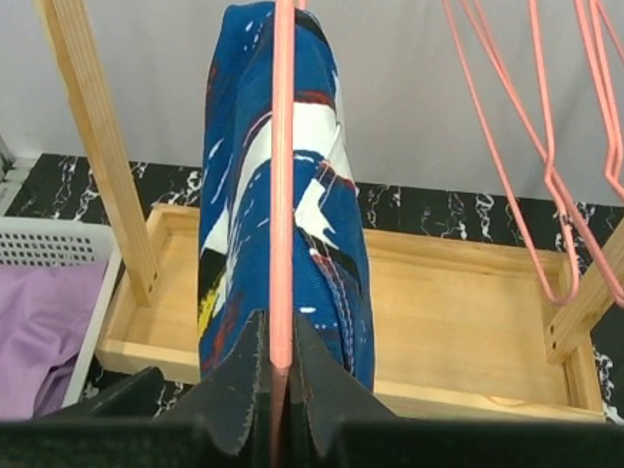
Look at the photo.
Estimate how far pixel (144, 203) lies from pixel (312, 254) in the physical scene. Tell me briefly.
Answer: The distance of pixel (312, 254) from pixel (144, 203) is about 71.6 centimeters.
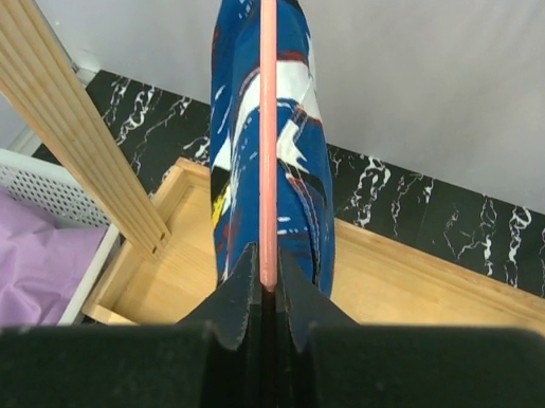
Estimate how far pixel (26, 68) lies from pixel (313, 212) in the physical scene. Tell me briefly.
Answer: The distance of pixel (313, 212) from pixel (26, 68) is about 20.6 centimeters.
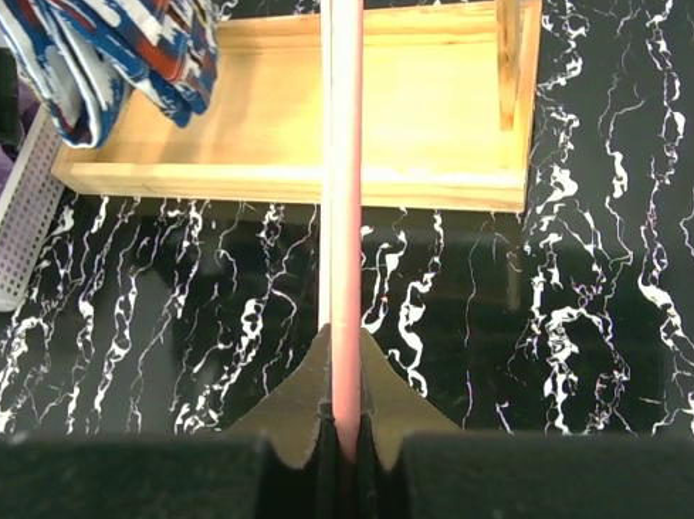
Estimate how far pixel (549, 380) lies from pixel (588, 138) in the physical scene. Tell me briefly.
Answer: The distance of pixel (588, 138) from pixel (549, 380) is about 25.7 centimeters.
